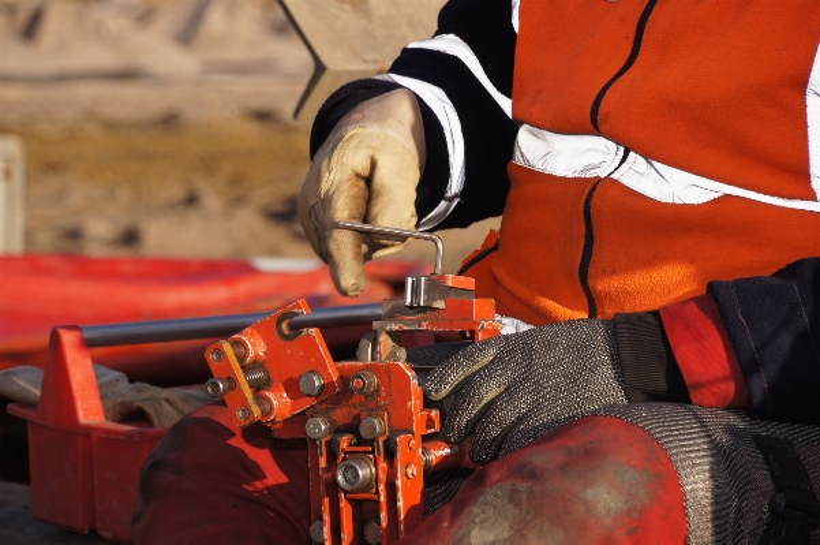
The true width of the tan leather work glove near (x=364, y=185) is ten centimetres.
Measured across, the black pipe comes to two centimetres.
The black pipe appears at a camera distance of one hundred ninety-one centimetres.
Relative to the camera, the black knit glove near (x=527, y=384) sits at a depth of one hundred thirty-six centimetres.
